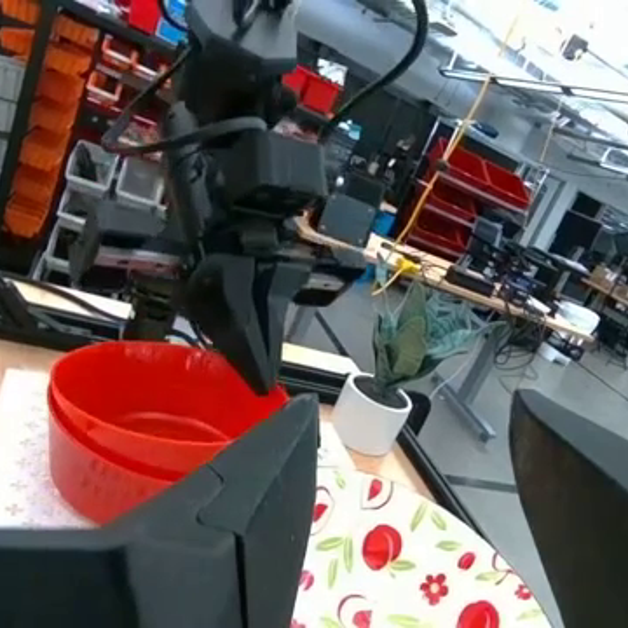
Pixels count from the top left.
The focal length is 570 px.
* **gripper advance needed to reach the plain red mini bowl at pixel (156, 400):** 0.196 m
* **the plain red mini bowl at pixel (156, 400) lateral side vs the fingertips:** left
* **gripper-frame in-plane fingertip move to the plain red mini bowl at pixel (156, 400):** left 0.128 m and down 0.107 m
